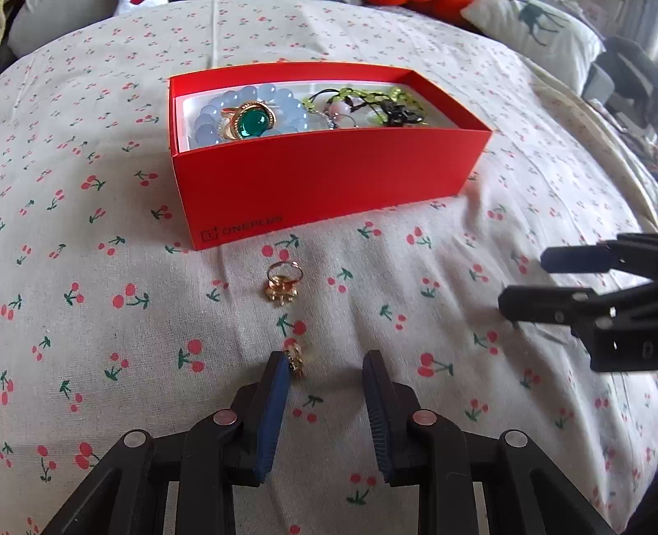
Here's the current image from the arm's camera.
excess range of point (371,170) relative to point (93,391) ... 2.0 inches
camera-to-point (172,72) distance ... 8.7 inches
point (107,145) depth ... 6.3 inches
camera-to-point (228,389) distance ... 4.2 inches
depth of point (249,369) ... 4.5 inches
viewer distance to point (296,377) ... 4.6 inches
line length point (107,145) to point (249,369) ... 7.5 inches
